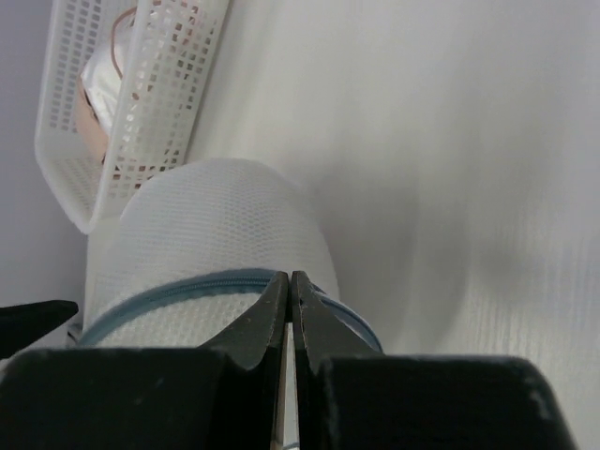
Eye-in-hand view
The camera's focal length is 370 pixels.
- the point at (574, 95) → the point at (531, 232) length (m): 0.076
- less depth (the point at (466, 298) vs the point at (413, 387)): point at (413, 387)
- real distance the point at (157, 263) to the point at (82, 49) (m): 0.466
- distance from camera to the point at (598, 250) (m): 0.186
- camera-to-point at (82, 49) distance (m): 0.493
